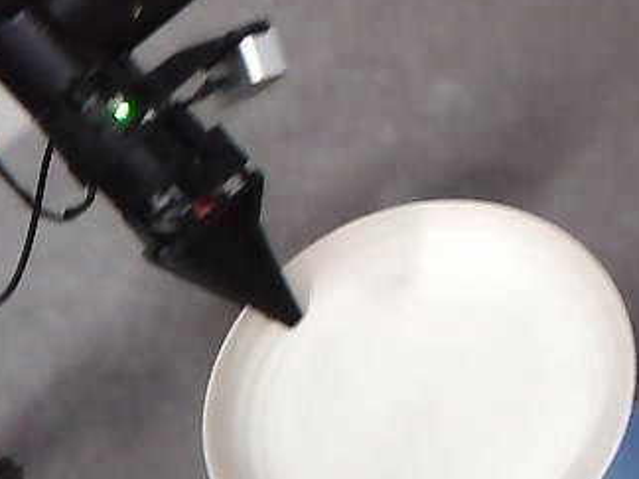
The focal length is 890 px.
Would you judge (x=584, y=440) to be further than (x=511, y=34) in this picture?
No

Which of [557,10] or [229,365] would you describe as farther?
[557,10]

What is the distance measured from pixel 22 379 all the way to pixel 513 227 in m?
0.41

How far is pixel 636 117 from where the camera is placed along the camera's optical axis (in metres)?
0.67

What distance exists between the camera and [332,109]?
2.629ft

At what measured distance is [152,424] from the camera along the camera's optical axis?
0.60 meters

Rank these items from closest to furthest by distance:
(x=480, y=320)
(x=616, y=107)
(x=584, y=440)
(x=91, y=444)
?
1. (x=584, y=440)
2. (x=480, y=320)
3. (x=91, y=444)
4. (x=616, y=107)

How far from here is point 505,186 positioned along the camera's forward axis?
25.99 inches

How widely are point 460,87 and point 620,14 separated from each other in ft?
0.51

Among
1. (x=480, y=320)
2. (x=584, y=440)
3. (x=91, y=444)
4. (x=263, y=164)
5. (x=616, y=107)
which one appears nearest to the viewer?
(x=584, y=440)

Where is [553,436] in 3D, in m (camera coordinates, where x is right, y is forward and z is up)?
(0.100, 0.377, -0.085)

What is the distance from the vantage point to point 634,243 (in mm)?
583

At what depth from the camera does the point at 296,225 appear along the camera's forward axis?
70.0 centimetres

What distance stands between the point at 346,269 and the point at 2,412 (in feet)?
1.08

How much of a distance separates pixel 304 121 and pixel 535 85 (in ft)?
0.67

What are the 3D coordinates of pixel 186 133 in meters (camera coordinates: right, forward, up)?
(-0.059, 0.401, 0.047)

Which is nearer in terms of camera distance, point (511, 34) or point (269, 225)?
point (269, 225)

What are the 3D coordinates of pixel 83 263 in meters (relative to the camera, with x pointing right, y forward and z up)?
(-0.196, 0.750, -0.020)

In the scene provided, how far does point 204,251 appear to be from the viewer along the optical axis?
0.41m

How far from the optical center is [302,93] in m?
0.83

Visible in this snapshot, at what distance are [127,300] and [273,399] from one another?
0.944ft

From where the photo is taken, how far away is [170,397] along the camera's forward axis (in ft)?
2.01

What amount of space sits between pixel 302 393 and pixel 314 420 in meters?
0.02
